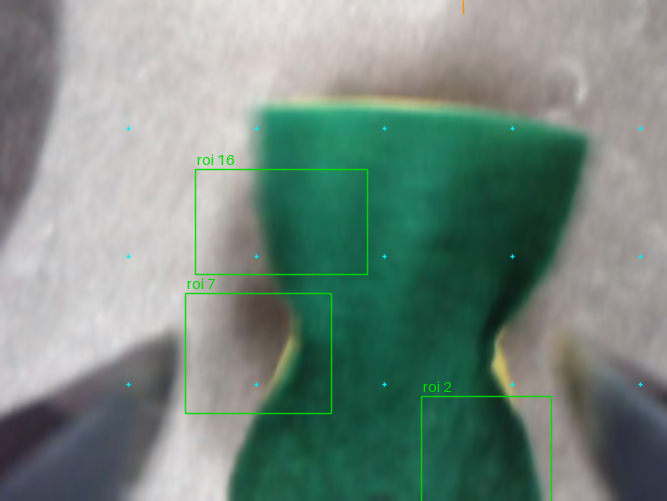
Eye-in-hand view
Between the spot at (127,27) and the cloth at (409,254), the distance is 9.8 centimeters.
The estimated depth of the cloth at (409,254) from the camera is 11.6 centimeters.
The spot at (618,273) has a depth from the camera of 14.7 centimeters.
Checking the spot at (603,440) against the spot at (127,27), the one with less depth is the spot at (603,440).
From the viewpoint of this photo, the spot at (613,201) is 14.7 centimeters away.
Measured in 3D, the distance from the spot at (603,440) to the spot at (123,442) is 8.7 centimeters.
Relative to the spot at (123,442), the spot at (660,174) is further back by 3.5 centimeters.
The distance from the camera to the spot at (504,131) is 11.3 centimeters.
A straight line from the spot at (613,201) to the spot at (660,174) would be 1.3 centimeters long.
